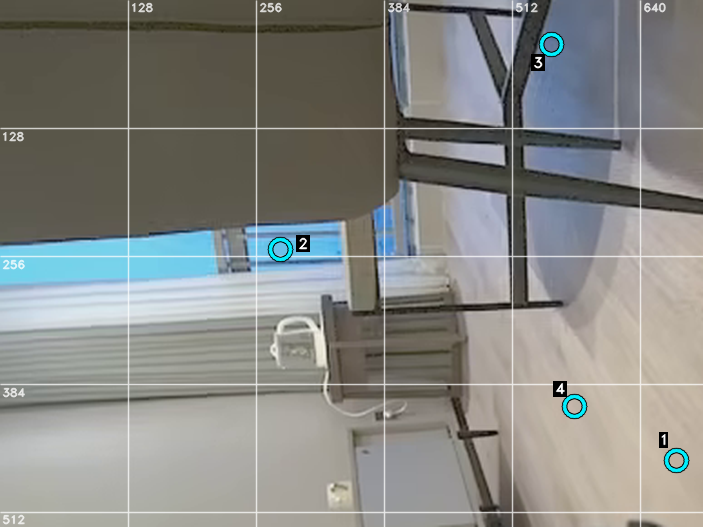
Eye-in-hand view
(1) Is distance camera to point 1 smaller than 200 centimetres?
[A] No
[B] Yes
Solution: [B] Yes
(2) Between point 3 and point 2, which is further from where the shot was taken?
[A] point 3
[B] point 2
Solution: [B] point 2
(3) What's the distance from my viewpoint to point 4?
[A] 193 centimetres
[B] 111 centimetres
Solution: [A] 193 centimetres
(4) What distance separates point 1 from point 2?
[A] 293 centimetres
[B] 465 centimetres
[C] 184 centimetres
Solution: [A] 293 centimetres
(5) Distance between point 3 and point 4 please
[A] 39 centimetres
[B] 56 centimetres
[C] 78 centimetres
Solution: [C] 78 centimetres
